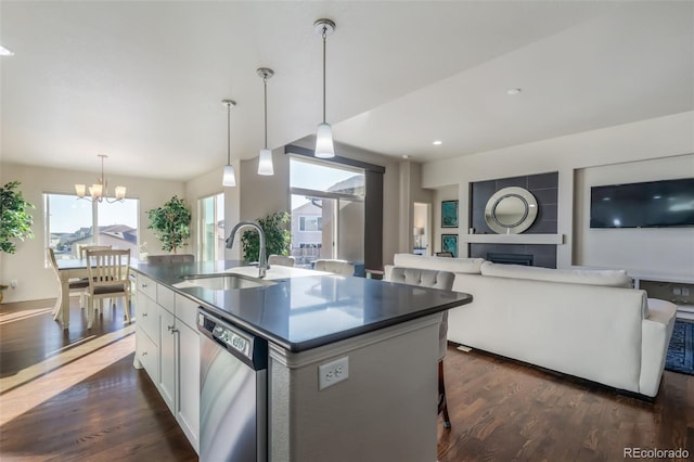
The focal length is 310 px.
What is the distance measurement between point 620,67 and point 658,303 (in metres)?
2.26

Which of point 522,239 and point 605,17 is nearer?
point 605,17

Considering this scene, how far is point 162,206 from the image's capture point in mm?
7160

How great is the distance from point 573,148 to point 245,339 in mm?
6288

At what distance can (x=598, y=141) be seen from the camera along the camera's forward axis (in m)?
5.12

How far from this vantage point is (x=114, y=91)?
273 cm

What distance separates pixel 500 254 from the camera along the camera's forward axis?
630cm

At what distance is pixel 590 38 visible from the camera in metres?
2.61

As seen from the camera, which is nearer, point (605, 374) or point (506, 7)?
point (506, 7)

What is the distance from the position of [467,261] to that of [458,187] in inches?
184

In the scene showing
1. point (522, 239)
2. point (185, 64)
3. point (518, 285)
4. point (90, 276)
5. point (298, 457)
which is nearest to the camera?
point (298, 457)

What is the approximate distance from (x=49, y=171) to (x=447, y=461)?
772 cm

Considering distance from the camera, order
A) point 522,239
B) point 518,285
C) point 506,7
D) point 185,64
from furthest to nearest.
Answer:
point 522,239 > point 518,285 > point 185,64 > point 506,7

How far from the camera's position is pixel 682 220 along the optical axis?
14.7 feet

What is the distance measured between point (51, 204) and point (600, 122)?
31.3ft

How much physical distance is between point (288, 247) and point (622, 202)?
548cm

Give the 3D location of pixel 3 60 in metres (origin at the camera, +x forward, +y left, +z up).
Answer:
(2.22, 2.43, 1.21)

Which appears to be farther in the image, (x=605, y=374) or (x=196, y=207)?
(x=196, y=207)

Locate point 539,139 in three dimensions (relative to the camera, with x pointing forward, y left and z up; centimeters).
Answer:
(562, -345, 164)

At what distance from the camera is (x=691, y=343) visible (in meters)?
3.39

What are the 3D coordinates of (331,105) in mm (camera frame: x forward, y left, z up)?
(2965, 149, 1183)

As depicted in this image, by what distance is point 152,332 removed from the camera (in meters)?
2.30

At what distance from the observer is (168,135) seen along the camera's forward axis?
3941 mm
